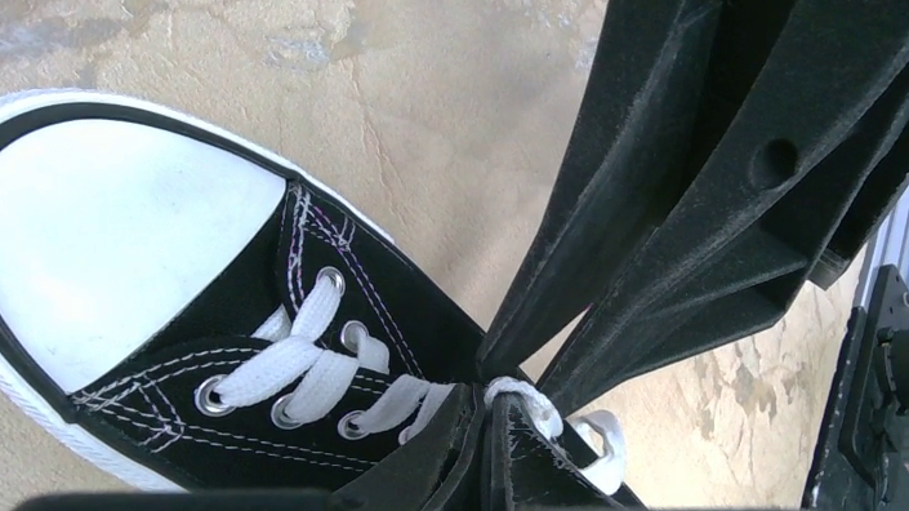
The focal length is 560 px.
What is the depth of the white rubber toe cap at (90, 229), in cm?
11.3
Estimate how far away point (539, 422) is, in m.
0.13
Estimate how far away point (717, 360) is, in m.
0.31
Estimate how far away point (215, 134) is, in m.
0.14
